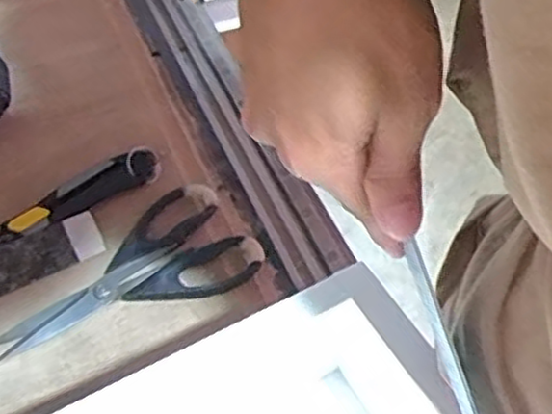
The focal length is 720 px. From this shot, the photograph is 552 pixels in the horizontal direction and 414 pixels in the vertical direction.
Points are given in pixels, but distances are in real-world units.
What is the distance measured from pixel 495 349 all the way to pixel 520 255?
0.154ft

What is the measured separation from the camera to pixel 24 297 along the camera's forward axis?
0.567 m

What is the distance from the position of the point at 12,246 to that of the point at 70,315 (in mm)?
84

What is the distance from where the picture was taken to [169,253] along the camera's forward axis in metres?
0.584

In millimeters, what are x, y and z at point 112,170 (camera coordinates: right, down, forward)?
(-144, -32, 625)

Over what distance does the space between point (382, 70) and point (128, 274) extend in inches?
14.43

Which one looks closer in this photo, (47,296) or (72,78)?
(47,296)

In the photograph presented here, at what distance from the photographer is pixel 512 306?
1.034ft

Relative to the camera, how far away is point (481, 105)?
0.300 metres

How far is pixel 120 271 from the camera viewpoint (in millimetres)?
573

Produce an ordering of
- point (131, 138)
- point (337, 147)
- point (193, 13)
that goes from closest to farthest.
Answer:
1. point (337, 147)
2. point (131, 138)
3. point (193, 13)

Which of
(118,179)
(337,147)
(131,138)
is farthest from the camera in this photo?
(131,138)

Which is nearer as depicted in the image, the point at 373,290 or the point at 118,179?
the point at 373,290

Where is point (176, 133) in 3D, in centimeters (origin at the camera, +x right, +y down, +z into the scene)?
(-9.6, -7.1, 69.0)

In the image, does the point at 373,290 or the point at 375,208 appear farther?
the point at 373,290

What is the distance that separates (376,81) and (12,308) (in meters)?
0.408

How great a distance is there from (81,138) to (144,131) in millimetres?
61

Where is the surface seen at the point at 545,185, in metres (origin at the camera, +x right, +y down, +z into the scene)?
(0.085, -0.007, 0.228)

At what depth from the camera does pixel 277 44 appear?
261 mm

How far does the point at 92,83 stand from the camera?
73.4cm

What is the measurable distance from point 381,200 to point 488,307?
0.250 feet

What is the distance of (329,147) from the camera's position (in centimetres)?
28.0

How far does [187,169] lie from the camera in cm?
65.1
